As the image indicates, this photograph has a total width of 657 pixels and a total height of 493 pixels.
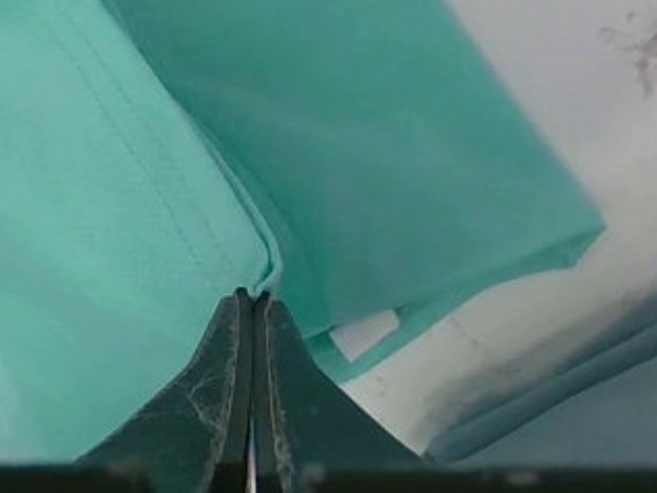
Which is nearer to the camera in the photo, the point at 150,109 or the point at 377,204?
the point at 150,109

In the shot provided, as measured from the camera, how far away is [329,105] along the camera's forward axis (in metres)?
0.305

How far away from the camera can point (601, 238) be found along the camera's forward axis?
1.094 ft

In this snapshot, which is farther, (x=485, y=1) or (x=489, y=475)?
(x=485, y=1)

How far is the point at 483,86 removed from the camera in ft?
1.029

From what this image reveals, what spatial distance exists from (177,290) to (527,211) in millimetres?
186

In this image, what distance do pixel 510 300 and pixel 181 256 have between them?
0.188m

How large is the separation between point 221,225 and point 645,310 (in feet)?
0.752

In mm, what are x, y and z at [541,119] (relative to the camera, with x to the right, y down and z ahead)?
(82, -50, 320)

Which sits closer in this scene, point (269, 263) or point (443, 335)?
point (269, 263)

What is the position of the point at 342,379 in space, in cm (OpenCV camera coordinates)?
(0.5, 5.2, 32.7)

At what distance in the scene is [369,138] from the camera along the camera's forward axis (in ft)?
1.018

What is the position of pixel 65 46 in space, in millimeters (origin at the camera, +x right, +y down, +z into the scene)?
(-64, -48, 190)

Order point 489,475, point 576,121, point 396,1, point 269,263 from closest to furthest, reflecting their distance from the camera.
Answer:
point 489,475
point 269,263
point 396,1
point 576,121

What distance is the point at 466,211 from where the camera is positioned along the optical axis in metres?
0.322

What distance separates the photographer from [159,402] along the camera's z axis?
0.096 m

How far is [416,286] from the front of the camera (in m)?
0.325

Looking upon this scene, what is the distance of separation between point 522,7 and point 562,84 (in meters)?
0.034

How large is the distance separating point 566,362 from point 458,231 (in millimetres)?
73

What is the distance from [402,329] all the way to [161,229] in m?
0.166

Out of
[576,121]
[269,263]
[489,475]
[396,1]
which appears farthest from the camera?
[576,121]

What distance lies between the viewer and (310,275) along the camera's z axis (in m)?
0.314

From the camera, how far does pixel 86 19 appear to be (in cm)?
18.7
